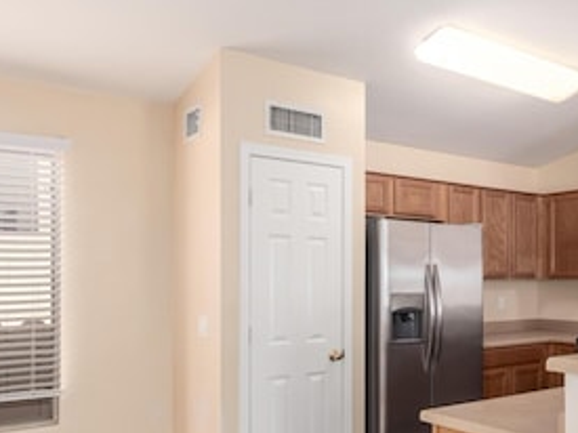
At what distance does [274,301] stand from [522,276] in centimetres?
282

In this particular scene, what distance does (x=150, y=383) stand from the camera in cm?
416

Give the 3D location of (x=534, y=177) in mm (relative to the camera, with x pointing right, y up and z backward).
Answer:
(2357, 369, -5996)

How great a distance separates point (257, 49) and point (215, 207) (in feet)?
2.89

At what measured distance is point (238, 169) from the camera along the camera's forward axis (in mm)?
3642

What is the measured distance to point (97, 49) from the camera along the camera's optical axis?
3.60 meters

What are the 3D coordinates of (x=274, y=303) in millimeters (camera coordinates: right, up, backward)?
(-69, -502, -3699)

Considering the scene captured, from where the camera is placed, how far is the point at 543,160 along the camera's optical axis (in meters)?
5.82

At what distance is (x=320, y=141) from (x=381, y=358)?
54.1 inches

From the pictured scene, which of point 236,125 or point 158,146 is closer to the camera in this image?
point 236,125

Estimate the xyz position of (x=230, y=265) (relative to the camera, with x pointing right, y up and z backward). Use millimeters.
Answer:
(-301, -278, -3588)

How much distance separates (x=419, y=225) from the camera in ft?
13.6

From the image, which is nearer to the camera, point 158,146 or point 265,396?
point 265,396

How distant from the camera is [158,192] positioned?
4.29m

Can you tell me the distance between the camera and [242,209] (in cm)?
362

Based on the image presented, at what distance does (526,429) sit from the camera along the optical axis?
1915mm

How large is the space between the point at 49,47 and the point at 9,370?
176cm

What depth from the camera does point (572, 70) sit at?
12.9 feet

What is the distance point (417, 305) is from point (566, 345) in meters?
1.77

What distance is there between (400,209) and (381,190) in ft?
0.72
